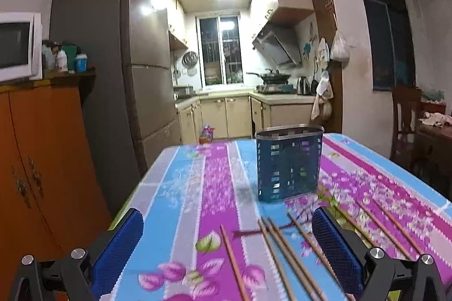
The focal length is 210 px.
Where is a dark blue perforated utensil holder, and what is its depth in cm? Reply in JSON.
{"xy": [289, 164], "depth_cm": 40.5}
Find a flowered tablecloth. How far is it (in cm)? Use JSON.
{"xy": [193, 188], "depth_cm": 52.1}
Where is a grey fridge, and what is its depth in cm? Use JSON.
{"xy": [108, 68], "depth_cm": 83.5}
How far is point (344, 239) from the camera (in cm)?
7.8
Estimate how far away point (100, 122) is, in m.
0.911
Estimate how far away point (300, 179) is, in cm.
42.5
